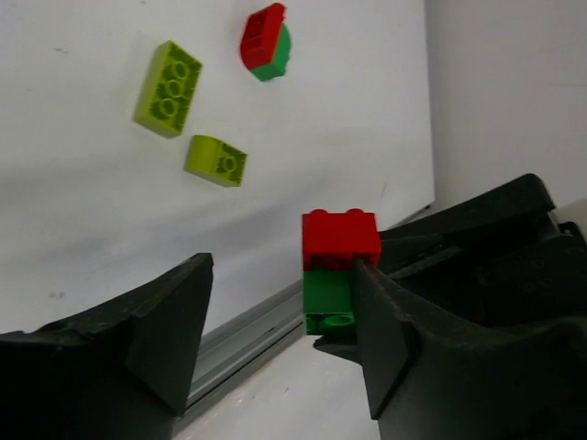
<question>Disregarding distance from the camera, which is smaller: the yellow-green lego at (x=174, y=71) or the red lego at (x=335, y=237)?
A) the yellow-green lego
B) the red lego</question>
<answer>B</answer>
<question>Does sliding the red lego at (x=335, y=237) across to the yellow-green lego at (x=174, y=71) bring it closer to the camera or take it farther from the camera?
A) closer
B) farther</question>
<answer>B</answer>
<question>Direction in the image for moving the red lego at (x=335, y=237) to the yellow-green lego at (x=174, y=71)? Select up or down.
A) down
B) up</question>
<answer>B</answer>
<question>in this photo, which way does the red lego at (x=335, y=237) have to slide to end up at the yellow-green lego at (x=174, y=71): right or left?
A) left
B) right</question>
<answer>A</answer>
